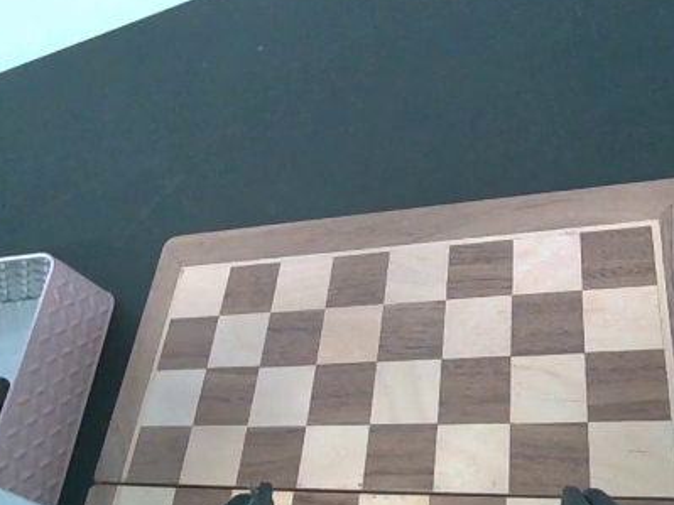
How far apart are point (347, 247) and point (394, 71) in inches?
6.03

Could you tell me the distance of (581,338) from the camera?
0.265 metres

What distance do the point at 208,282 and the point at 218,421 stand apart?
0.083 metres

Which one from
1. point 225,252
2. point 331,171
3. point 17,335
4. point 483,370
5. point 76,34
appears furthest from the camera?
point 76,34

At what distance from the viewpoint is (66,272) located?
39.3 centimetres

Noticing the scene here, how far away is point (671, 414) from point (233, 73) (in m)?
0.388

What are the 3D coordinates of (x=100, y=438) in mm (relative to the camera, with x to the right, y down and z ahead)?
(-131, 104, 374)

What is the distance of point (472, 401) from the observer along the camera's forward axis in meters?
0.270

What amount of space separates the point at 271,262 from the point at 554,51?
20.9cm

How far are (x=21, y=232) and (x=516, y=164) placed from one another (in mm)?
361

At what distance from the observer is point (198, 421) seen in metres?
0.320

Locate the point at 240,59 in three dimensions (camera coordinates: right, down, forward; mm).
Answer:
(-70, -143, 512)

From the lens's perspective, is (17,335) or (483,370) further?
(17,335)

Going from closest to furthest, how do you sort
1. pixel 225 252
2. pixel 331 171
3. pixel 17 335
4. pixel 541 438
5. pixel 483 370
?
pixel 541 438 < pixel 483 370 < pixel 225 252 < pixel 331 171 < pixel 17 335

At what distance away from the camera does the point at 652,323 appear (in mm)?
256

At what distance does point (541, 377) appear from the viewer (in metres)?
0.263

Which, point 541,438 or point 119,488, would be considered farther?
point 119,488

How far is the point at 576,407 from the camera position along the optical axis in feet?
0.821

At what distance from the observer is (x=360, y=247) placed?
338mm

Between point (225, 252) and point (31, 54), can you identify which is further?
point (31, 54)

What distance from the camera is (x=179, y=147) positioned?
19.01 inches

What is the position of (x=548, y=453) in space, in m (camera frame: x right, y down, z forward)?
(0.082, 0.078, 0.245)

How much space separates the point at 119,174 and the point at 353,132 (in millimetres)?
184
